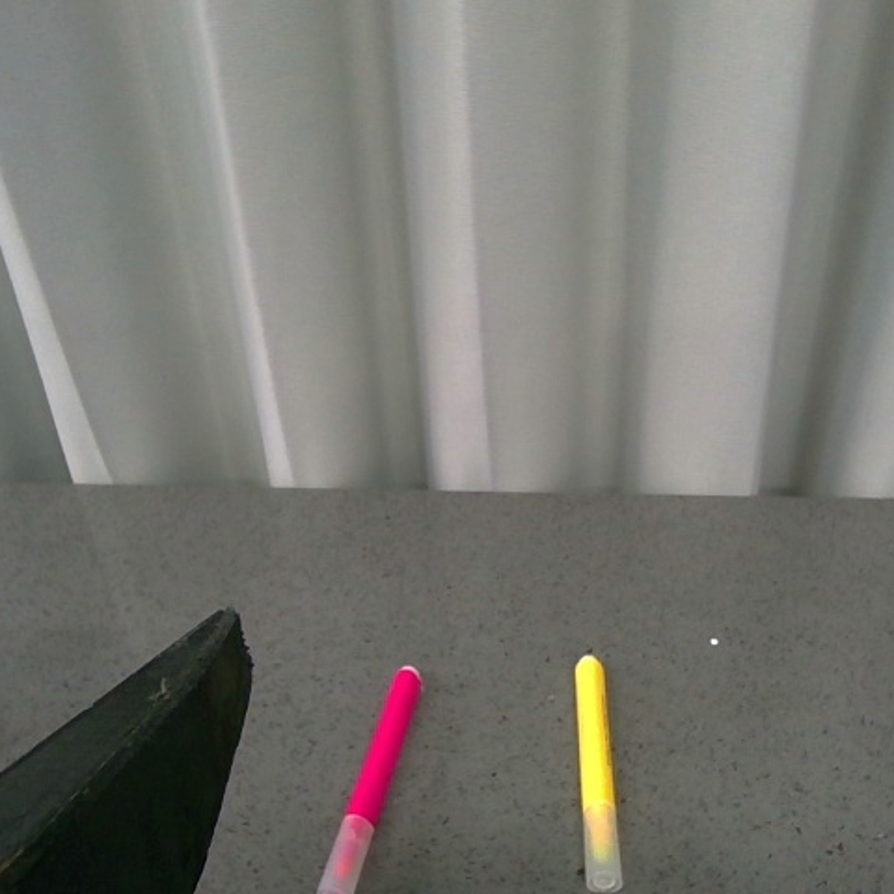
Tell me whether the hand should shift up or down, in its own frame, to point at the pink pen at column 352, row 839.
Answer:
down
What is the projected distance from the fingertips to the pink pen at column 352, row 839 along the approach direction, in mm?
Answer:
149 mm
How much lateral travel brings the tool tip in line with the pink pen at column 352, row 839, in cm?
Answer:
left 7.7 cm
